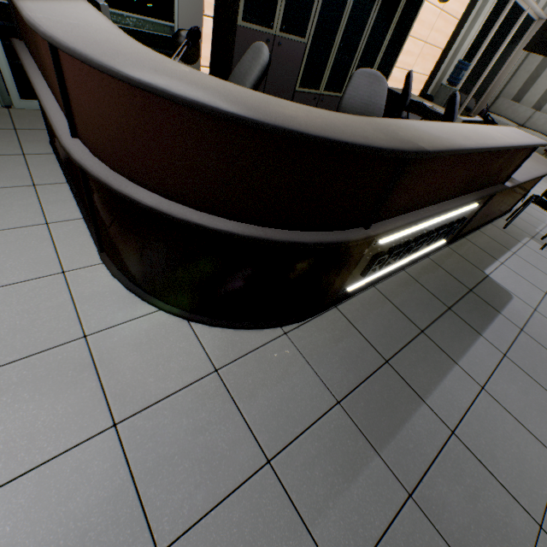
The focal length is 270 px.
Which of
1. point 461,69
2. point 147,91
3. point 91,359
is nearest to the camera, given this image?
point 147,91

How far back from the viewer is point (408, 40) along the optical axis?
5355 mm

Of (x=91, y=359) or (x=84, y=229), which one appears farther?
(x=84, y=229)

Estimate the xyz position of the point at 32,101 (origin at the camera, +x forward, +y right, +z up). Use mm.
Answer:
(2877, -2540, 1812)

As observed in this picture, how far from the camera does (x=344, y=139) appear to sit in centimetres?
90

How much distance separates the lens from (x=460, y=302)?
8.14 feet

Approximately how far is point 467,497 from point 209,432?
133 centimetres

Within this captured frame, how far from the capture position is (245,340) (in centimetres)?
166

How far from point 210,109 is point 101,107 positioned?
1.72 ft

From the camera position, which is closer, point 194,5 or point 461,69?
point 194,5

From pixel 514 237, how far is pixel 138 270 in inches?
190

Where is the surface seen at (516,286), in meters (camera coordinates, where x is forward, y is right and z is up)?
(2.94, 2.62, -0.14)

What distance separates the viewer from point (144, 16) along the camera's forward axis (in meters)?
2.96

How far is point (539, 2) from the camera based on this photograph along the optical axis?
7090 millimetres

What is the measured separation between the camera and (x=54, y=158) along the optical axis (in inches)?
95.4

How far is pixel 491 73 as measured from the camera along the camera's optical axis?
27.8 ft

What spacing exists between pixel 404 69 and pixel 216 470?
763 cm

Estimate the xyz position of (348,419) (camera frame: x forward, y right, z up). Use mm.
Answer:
(1490, 407, -794)

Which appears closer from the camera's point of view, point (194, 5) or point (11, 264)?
point (11, 264)

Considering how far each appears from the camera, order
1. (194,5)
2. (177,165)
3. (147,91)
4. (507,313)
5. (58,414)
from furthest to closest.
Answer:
1. (194,5)
2. (507,313)
3. (58,414)
4. (177,165)
5. (147,91)

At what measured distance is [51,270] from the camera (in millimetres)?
1654

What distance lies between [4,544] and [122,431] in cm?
43

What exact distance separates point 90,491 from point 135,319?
2.58ft
